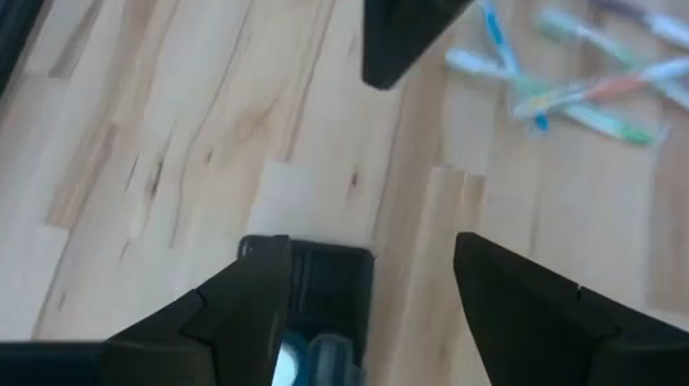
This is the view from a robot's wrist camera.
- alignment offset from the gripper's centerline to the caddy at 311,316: 0.026 meters to the left, 0.103 meters down
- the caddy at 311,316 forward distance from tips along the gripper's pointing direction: 0.102 meters
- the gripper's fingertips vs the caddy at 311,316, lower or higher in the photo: higher
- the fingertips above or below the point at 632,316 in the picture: above
